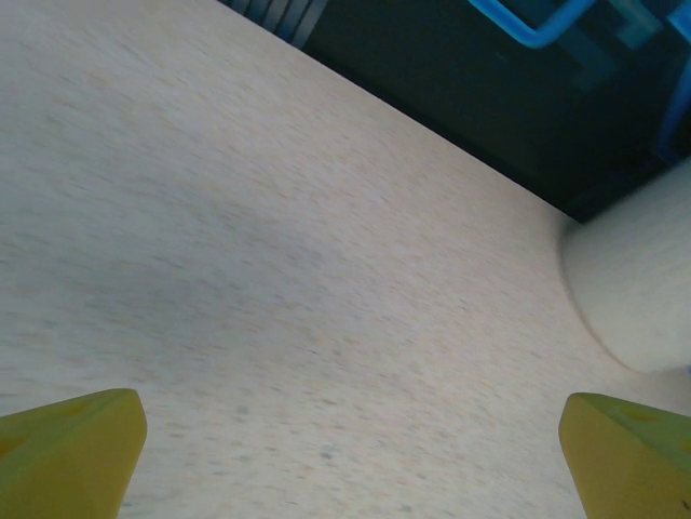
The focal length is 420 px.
Does the spot at (470, 43) or the spot at (421, 336) sit farther from the camera?
=> The spot at (470, 43)
What's the camera's distance to the spot at (158, 258)? Give it in cm.
=> Around 27.9 centimeters
I want to know how far the spot at (633, 44) is from the spot at (110, 304). Give it in cm.
=> Around 58.9 centimeters
Depth to the spot at (672, 186), please. Give it in cm.
=> Around 48.5 centimeters
Tell me which of the spot at (487, 18) and the spot at (110, 304) sits nearer to the lens.
=> The spot at (110, 304)
Give me the range from the camera to the spot at (633, 44). Give it in cm.
=> Around 47.7 centimeters
